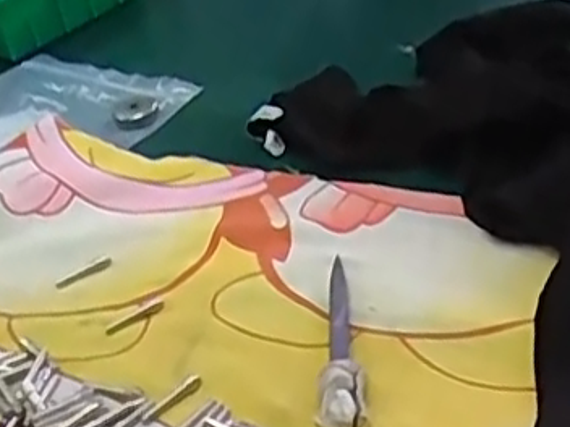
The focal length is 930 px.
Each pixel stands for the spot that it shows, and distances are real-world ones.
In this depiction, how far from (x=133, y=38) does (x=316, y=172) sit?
367 mm

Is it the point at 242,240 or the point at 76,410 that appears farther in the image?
the point at 242,240

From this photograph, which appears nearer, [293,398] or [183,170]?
[293,398]

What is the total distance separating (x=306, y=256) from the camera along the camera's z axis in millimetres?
458

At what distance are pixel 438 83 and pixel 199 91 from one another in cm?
18.7

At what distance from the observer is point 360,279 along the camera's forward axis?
43.5cm

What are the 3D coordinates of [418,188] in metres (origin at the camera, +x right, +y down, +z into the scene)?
(0.071, -0.013, 0.493)

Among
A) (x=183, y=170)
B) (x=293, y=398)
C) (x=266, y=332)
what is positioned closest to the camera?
(x=293, y=398)

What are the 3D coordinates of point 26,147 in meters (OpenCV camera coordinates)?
(-0.149, -0.038, 0.552)

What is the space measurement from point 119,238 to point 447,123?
0.183m

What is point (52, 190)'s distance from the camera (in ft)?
1.736

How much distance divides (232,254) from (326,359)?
10.0 centimetres

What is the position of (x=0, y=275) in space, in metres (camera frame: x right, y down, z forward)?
(-0.145, 0.031, 0.495)

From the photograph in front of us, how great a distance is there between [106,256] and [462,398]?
20.5cm

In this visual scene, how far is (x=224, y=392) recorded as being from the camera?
1.306 feet

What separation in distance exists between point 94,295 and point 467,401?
193mm

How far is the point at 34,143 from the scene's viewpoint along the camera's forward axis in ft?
1.827

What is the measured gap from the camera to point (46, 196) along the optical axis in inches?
20.71

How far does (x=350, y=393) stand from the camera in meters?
0.367

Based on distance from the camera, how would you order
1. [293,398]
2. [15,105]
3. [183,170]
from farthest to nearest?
[15,105] > [183,170] > [293,398]

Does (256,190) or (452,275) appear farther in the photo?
(256,190)

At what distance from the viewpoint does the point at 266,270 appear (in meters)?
0.460

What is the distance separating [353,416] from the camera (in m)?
0.362
